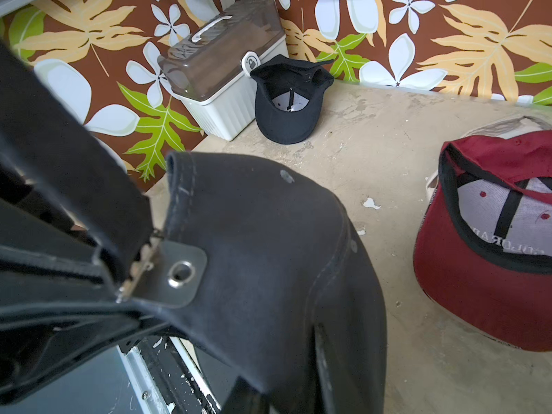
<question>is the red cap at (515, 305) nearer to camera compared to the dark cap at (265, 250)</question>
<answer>No.</answer>
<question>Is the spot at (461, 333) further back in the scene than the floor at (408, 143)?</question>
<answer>No.</answer>
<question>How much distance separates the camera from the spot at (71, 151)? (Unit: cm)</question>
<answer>6.5 cm.</answer>
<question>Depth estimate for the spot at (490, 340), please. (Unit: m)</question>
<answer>0.267 m.</answer>
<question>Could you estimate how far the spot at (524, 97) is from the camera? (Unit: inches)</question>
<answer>17.7 in.</answer>
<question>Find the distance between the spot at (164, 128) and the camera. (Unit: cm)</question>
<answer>71.8 cm.</answer>
